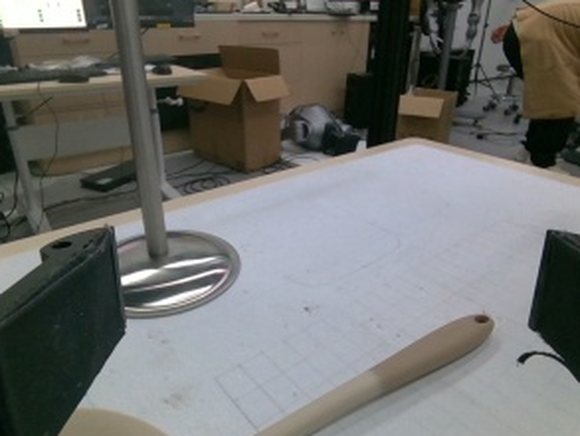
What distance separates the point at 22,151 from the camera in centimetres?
173.4

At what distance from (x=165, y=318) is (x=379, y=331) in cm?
16.9

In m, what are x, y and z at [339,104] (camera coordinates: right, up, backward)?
(0.390, 0.902, -3.423)

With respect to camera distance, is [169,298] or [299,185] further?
[299,185]

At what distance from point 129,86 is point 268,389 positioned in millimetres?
241

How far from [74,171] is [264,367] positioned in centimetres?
250.2

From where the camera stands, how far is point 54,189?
7.329ft

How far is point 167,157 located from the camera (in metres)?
2.72

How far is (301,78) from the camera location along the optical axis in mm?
3097

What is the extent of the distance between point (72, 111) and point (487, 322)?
2020mm

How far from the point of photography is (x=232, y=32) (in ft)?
8.64

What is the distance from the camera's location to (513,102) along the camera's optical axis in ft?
13.62

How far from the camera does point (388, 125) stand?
1.67 meters

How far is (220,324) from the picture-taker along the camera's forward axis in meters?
0.34

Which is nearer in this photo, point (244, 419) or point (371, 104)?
point (244, 419)

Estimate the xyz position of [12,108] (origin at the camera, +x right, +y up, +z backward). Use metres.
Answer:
(-1.087, 0.431, -1.659)

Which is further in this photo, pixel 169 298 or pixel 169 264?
pixel 169 264

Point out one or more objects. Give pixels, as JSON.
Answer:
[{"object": "tan jacket", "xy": [577, 52]}]
